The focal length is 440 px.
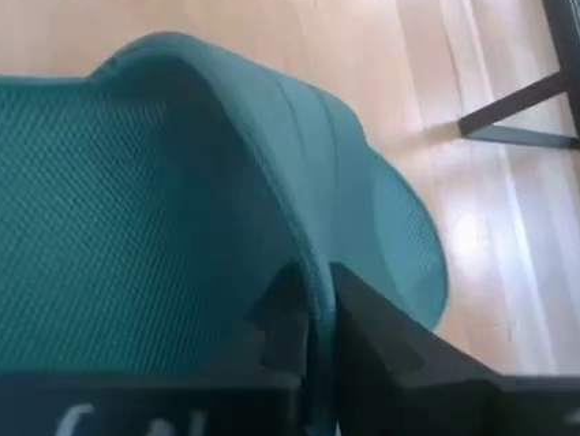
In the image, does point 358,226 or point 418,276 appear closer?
point 358,226

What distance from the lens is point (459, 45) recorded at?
0.290 meters

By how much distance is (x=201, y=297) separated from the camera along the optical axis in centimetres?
12.1

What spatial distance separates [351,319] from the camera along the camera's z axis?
77 millimetres

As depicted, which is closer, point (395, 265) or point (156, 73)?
point (156, 73)

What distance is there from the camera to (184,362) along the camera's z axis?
117 millimetres

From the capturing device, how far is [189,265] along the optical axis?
121 mm

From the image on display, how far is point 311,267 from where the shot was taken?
8.7 cm

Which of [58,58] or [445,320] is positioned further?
[445,320]

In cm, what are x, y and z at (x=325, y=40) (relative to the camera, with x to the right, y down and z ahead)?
(1.7, -8.4, 20.9)

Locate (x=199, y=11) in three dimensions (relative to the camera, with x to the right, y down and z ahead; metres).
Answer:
(-0.035, -0.079, 0.167)

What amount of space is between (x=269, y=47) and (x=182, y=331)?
12.5 cm

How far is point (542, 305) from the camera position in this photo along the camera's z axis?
0.955ft

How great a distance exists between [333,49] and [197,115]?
118 millimetres

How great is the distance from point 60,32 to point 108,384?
0.437 feet

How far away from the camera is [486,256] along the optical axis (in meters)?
0.260

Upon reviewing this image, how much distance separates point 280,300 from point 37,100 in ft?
0.267

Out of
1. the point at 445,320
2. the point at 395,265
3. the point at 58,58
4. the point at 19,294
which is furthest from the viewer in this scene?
the point at 445,320

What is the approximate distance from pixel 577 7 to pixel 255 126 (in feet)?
1.541

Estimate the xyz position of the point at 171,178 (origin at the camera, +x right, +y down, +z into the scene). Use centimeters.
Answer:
(-3.3, -1.1, 12.2)

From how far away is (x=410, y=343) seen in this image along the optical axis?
0.220ft

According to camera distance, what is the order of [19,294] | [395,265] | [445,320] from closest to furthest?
[19,294]
[395,265]
[445,320]

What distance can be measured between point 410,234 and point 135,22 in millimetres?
128
